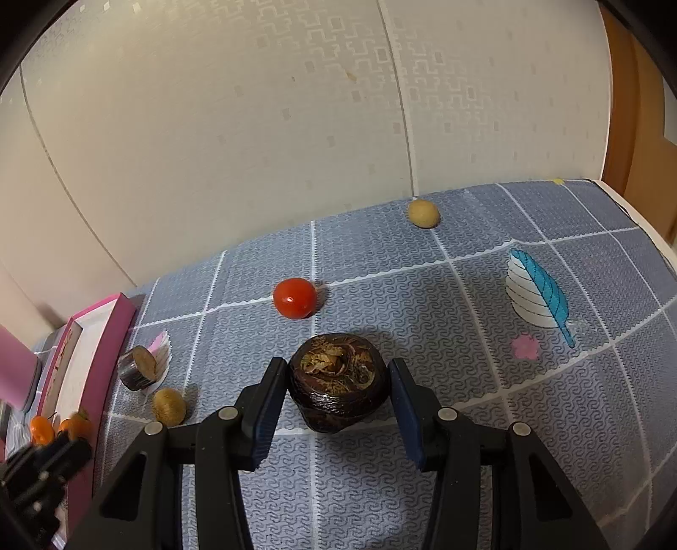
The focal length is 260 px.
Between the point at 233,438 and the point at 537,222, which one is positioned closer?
the point at 233,438

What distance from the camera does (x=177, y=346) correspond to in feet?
0.63

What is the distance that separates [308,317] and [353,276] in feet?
0.15

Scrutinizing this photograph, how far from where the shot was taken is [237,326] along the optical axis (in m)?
0.19

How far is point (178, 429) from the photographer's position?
68 millimetres

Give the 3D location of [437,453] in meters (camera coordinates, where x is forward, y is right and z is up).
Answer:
(0.062, 0.030, -0.047)

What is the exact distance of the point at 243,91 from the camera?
0.521 feet

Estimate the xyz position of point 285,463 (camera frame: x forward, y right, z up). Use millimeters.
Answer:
(116, -27, -90)

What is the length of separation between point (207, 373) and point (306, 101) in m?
0.23

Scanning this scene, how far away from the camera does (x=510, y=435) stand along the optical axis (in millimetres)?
60

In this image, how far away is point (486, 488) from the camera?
8.2 cm

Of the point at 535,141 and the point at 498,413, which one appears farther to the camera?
the point at 535,141

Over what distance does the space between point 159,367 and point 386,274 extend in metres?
0.20

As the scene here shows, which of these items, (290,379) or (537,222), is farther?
(537,222)

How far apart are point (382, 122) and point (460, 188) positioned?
0.11m

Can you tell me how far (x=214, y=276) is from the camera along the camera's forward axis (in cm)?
24.0

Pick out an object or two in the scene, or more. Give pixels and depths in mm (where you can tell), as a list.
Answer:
- dark brown mangosteen (339, 383): 103 mm
- kiwi (169, 407): 131 mm
- small yellow fruit (423, 214): 197 mm
- grey tiled mat (423, 305): 161 mm
- pink cylinder (15, 372)
- red tomato (295, 297): 165 mm

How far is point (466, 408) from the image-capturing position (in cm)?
11.2
